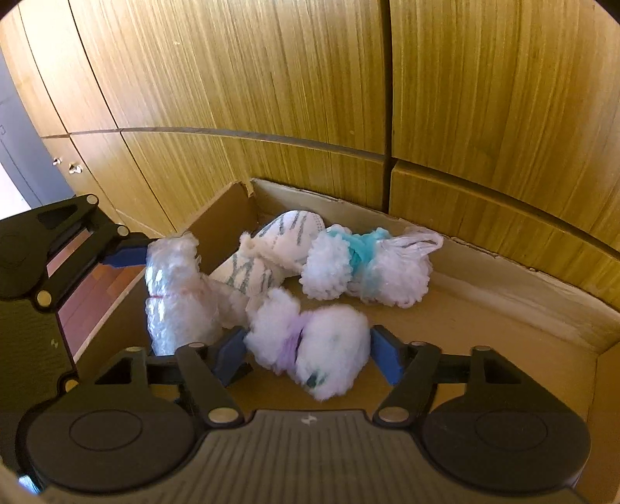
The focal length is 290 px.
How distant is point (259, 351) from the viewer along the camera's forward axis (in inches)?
4.75

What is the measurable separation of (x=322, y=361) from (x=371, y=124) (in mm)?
115

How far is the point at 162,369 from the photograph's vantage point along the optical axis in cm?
7.6

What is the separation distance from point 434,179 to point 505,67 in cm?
7.4

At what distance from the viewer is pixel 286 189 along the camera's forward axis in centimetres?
19.9

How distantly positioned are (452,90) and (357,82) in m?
0.045

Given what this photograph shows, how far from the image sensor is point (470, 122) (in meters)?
0.103

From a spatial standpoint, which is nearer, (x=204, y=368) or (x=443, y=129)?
(x=204, y=368)

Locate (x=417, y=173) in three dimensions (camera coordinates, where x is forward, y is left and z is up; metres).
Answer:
(0.143, -0.059, 0.049)

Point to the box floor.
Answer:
(504, 330)

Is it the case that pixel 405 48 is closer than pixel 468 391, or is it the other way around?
pixel 468 391

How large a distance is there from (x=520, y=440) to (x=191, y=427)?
2.72 inches

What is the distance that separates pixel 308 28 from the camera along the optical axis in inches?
4.02

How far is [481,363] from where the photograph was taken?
0.074m

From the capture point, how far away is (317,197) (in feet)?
0.617

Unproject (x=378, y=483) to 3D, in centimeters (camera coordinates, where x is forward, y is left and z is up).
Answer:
(3.7, -1.2, -3.7)

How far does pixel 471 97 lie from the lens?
0.094 m
